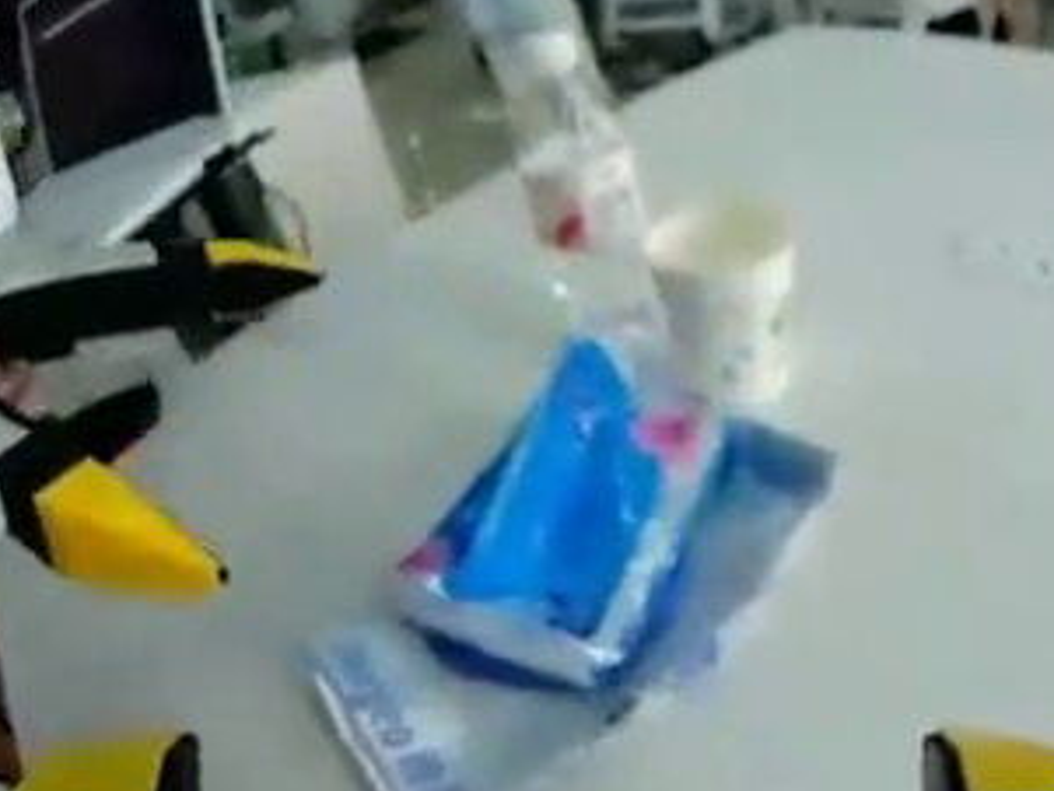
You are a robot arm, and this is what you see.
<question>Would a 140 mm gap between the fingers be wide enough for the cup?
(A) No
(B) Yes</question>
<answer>(B)</answer>
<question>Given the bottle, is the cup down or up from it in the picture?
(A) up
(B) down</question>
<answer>(B)</answer>
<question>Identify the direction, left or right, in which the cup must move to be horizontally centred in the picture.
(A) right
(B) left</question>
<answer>(B)</answer>
